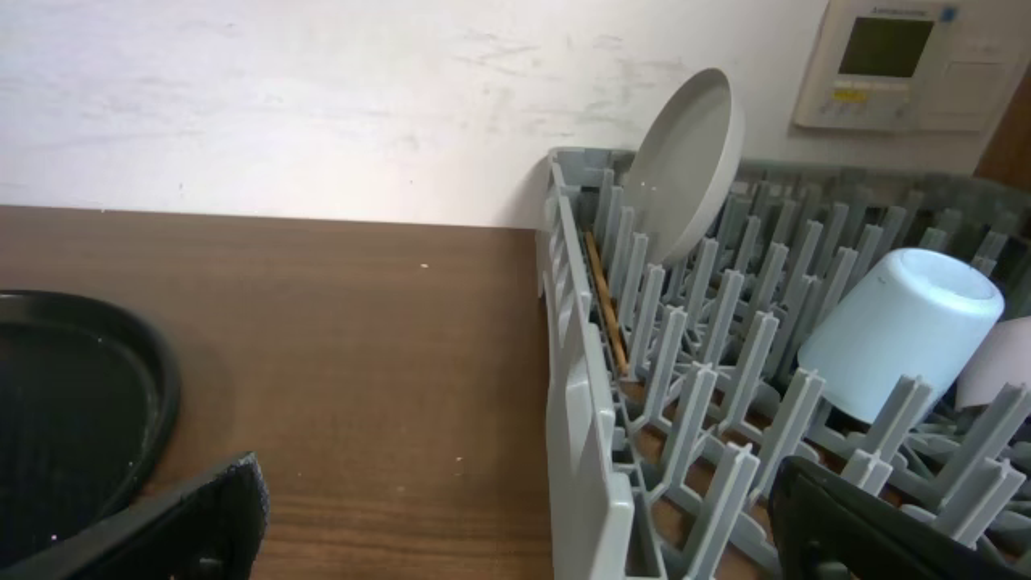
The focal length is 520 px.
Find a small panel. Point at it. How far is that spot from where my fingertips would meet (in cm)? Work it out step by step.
Where the fingertips would meet: at (509, 480), depth ≈ 9.5 cm
Small panel: at (894, 63), depth ≈ 52.7 cm
Forward = object depth - fingertip depth = 52.7 - 9.5 = 43.2 cm
Right of the fingertips ≈ 39.1 cm
Down from the fingertips ≈ -26.3 cm
Total distance = √(forward² + right² + down²) = √(43.2² + 39.1² + (-26.3)²) = 63.9 cm
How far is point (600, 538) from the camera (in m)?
0.176
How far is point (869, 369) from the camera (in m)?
0.288
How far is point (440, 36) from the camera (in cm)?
52.2
